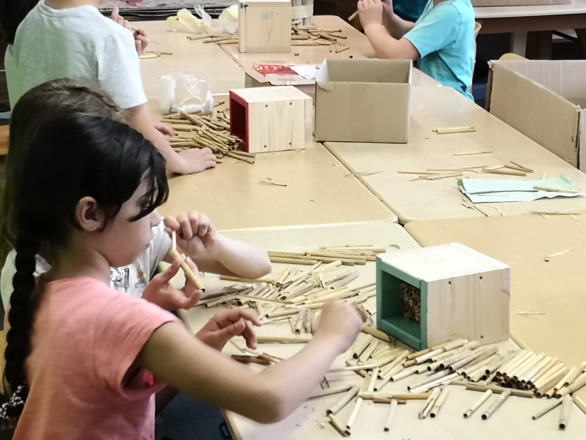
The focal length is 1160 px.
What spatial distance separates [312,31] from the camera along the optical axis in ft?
14.0

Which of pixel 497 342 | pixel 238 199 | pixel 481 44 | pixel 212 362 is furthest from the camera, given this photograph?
pixel 481 44

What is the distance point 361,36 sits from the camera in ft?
13.9

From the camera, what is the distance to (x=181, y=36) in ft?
14.1

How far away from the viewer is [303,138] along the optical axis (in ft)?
9.61

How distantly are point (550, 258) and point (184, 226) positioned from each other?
0.71 meters

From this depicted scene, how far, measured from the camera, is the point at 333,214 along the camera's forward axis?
244 centimetres

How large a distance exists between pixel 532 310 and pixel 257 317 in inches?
18.4

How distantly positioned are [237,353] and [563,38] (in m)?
5.50

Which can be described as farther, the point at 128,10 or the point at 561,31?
the point at 561,31

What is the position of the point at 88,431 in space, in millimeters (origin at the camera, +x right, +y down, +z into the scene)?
(-271, 279, 1553)

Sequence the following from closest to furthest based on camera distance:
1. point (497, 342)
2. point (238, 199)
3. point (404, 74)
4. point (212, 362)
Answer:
point (212, 362)
point (497, 342)
point (238, 199)
point (404, 74)

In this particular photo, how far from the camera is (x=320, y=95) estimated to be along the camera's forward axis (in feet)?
9.72

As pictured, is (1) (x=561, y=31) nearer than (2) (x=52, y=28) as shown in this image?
No

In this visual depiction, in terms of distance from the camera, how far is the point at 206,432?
3.11 metres

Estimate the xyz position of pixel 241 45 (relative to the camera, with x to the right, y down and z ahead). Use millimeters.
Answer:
(-180, -606, 4006)

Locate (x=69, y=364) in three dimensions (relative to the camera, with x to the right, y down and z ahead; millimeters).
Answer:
(-291, 188, 1530)

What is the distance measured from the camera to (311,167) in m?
2.78

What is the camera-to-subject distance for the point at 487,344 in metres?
1.84

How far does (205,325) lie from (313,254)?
0.37 metres

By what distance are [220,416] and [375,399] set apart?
5.16ft

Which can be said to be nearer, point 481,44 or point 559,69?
point 559,69

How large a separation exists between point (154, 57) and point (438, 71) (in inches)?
38.1
